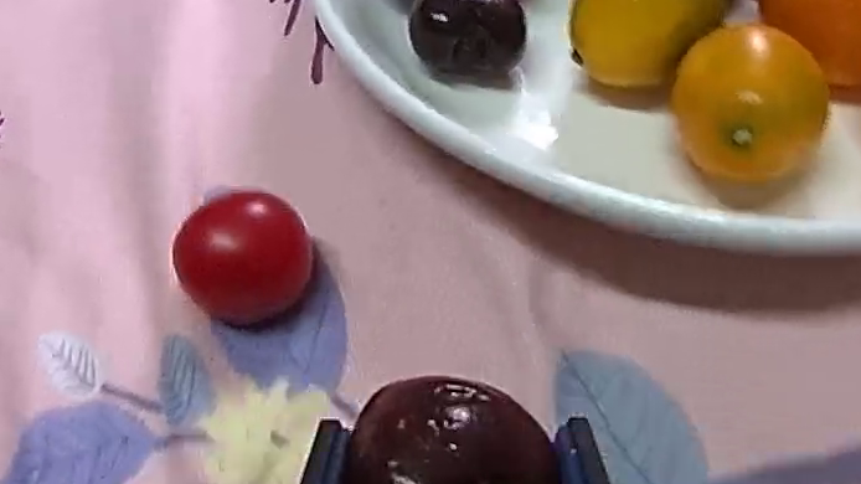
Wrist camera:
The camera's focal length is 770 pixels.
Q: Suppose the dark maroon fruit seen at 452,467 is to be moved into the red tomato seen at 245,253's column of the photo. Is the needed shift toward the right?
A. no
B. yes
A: A
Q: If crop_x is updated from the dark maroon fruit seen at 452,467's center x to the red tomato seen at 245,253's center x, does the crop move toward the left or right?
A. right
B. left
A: B
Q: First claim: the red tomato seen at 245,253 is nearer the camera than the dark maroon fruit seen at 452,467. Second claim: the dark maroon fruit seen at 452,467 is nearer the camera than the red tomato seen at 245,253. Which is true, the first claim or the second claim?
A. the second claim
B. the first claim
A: A
